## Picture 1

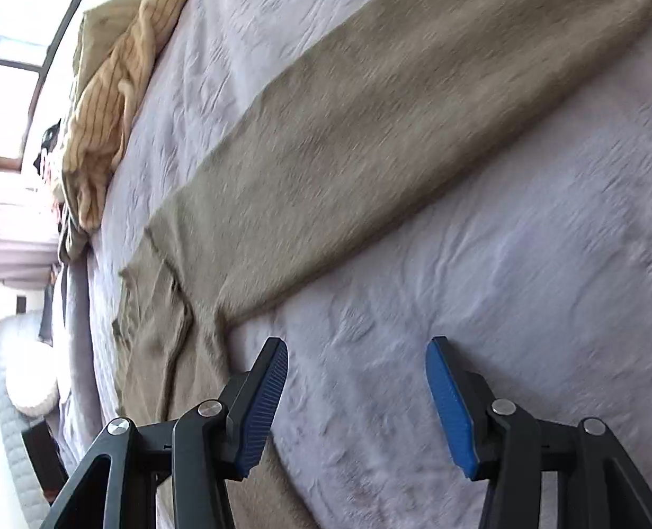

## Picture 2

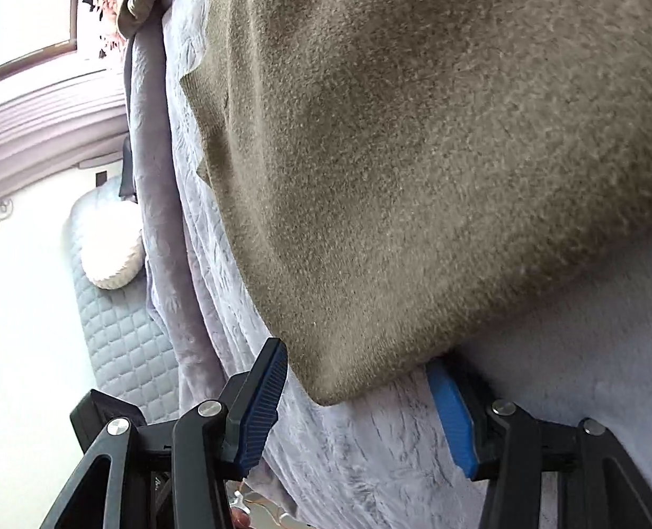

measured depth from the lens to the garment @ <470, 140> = 5.6 centimeters
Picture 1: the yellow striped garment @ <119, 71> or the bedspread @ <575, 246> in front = the bedspread
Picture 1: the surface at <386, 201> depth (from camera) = 13.6 centimeters
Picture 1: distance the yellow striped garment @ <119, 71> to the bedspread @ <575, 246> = 66.8 centimeters
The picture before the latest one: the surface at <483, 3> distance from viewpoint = 10.0 centimeters
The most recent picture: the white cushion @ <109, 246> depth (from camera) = 111.6 centimeters
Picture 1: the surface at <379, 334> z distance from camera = 13.7 centimeters
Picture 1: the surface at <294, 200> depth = 17.7 centimeters
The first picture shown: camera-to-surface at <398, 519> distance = 12.3 centimeters
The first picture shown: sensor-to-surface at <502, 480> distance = 4.7 centimeters
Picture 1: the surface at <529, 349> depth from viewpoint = 9.5 centimeters
